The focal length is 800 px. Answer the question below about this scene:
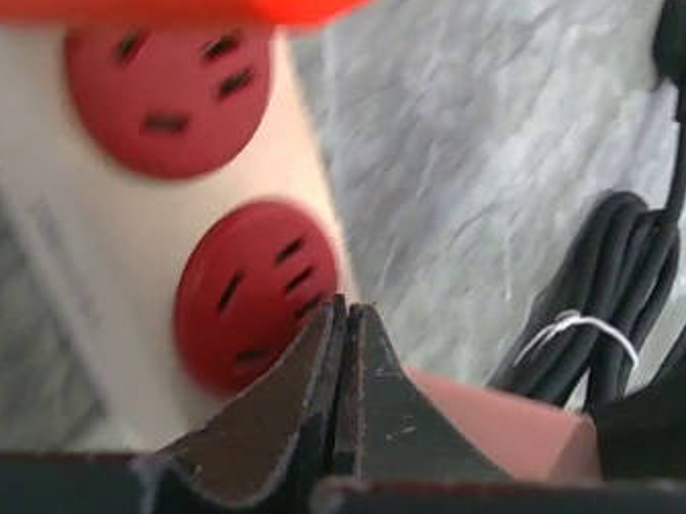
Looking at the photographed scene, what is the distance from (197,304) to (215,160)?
2.4 cm

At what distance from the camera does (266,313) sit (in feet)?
0.47

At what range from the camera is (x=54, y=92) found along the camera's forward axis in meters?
0.11

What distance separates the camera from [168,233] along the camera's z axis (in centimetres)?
12.8

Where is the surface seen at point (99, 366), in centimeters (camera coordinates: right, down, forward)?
(-4.5, 2.0, 15.0)

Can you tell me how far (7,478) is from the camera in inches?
1.38

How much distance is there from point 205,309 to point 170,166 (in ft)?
0.08

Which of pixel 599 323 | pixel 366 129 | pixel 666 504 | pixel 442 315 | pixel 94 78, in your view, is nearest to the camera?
pixel 666 504

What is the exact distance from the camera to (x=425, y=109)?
0.701ft

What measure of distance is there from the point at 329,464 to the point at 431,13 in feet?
0.51

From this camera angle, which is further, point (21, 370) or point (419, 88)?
point (419, 88)

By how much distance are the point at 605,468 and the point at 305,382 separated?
0.07 m

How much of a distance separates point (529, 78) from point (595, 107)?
4.9cm

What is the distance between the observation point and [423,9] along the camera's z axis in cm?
20.5

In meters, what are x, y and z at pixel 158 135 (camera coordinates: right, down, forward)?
(-0.027, -0.018, 0.120)

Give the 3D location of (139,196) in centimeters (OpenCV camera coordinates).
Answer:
(-3.1, -0.9, 12.3)

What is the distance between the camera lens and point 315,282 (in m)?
0.15

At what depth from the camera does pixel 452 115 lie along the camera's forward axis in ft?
0.73

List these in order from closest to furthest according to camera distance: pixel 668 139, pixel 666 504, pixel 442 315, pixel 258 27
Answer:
pixel 666 504
pixel 258 27
pixel 442 315
pixel 668 139

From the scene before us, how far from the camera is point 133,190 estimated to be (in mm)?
122

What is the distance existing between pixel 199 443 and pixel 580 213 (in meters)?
0.23

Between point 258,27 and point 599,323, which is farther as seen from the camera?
point 599,323

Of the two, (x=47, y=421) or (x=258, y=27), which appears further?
(x=47, y=421)
